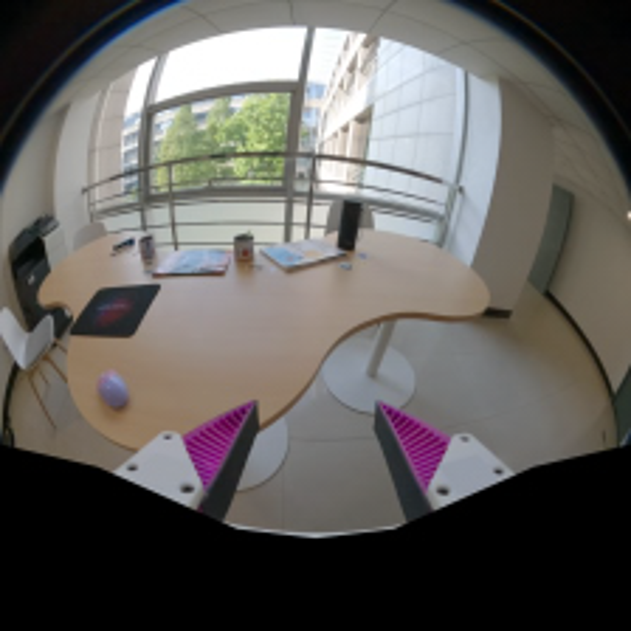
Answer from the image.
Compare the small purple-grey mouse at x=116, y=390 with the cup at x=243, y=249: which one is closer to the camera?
The small purple-grey mouse.

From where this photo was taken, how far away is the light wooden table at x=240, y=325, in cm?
56.6 centimetres.

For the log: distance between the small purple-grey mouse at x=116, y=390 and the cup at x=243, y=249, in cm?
60.6 centimetres.

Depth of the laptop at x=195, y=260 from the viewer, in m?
0.809 metres.

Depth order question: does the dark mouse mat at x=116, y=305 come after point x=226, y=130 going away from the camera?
No.

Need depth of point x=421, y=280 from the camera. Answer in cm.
86.8 centimetres.

